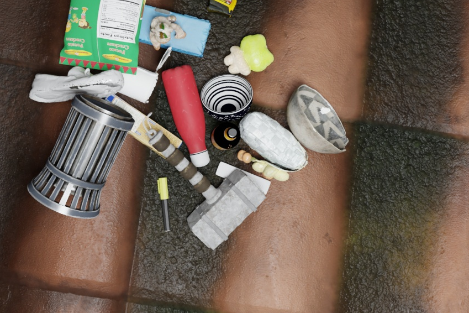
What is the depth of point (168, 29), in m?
1.114
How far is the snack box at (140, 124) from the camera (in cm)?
118.7
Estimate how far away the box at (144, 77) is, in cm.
118.1
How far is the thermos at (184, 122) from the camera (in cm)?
118.7
